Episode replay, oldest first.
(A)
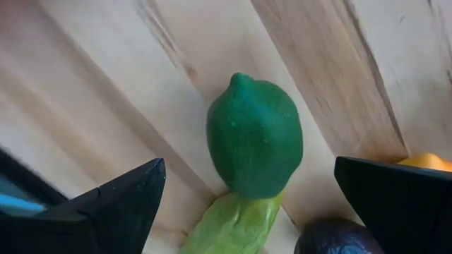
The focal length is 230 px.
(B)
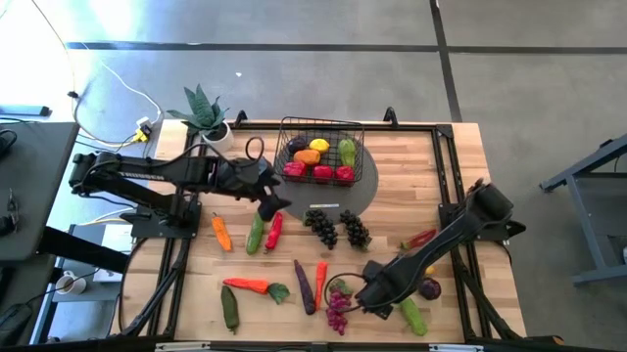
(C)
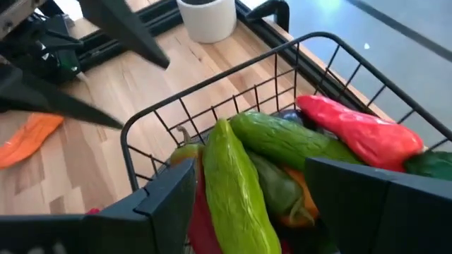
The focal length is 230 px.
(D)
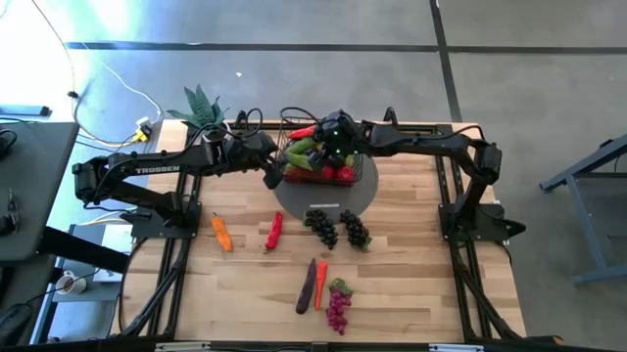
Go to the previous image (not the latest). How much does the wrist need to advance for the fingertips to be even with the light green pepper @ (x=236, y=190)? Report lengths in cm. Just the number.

5.0

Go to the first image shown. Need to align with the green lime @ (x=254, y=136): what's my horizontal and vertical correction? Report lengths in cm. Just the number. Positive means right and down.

(+0.0, -1.6)

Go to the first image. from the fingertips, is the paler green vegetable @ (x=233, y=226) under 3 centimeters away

No

